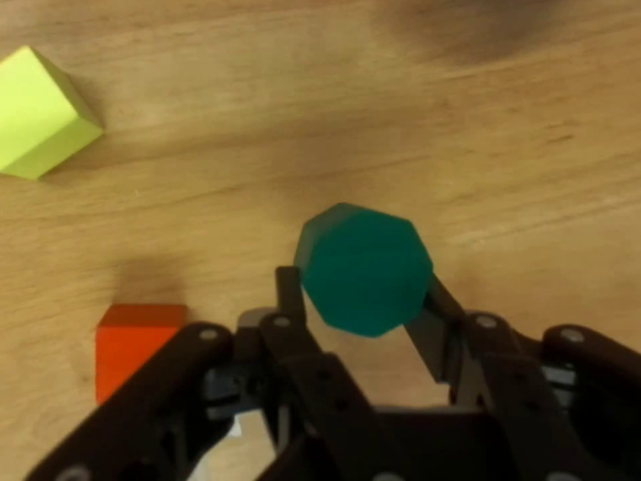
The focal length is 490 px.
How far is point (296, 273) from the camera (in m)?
0.16
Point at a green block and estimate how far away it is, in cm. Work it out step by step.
Position in the image: (368, 270)
Edge pixels: (345, 331), (379, 212)
Apparent size = sqrt((379 - 345)**2 + (331 - 212)**2) = 124 px
Physical size ~ 3.8 cm
Depth = focal length * physical size / apparent size = 490 * 3.8 / 124 = 15.0 cm
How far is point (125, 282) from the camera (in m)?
0.21
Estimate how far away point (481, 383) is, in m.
0.10
